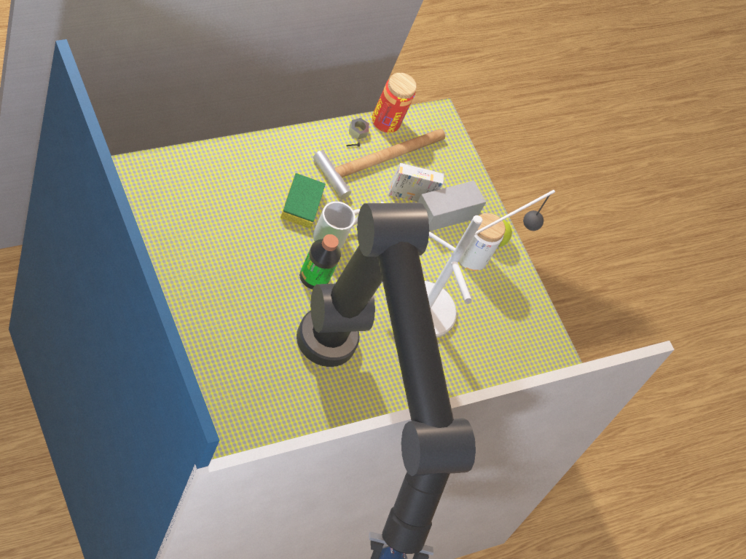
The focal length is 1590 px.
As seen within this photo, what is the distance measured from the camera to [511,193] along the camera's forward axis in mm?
4274

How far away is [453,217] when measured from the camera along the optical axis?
3.281 metres

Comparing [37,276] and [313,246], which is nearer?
[313,246]

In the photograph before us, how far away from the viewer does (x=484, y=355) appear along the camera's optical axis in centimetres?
316.5

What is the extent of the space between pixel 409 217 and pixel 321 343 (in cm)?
45.5

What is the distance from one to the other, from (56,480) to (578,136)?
180.3 cm

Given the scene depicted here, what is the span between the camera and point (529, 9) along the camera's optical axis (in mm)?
4658

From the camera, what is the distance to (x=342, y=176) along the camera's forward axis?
3.285 m

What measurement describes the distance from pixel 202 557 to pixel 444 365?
606 millimetres

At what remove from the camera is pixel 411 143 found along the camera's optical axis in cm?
336.8

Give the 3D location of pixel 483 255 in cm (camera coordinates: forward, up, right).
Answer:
(321.1, 4.9, 22.4)

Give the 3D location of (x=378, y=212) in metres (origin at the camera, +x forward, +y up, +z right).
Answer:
(2.657, 0.112, 0.009)

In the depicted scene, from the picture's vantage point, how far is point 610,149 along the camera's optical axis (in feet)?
14.615

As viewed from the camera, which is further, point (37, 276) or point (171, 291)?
point (37, 276)

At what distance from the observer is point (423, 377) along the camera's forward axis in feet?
8.641

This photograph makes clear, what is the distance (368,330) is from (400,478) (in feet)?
0.936
